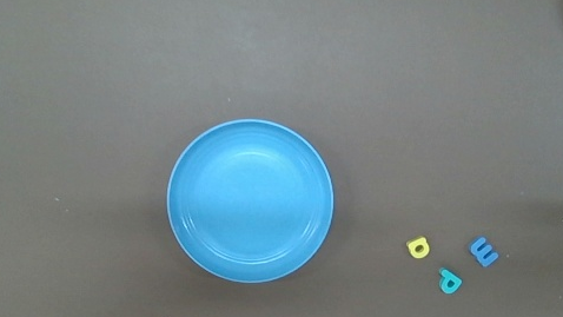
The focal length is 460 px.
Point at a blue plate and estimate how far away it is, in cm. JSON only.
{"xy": [249, 195], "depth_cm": 56.2}
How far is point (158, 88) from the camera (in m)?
0.54
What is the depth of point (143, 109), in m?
0.54
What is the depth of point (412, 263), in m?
0.59
